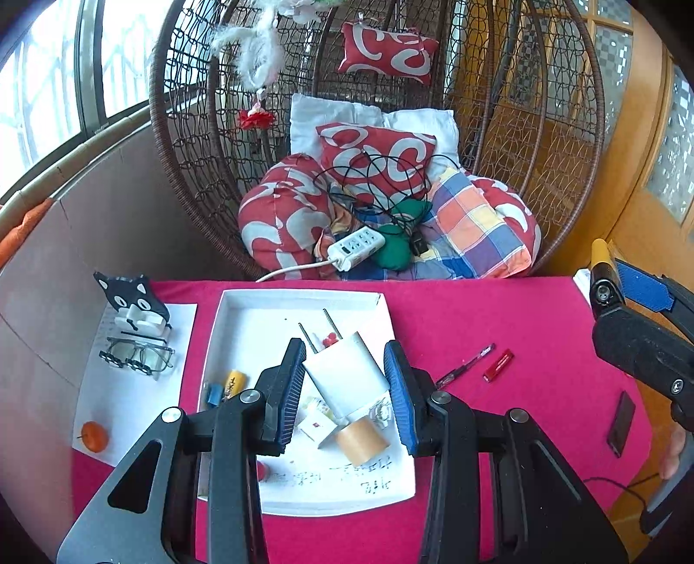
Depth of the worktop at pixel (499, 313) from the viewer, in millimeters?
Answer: 463
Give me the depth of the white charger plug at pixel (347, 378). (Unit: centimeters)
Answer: 9.9
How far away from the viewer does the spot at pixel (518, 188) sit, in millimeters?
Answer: 643
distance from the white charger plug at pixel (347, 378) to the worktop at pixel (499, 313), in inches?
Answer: 18.7
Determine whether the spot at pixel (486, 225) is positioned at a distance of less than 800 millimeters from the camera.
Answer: yes
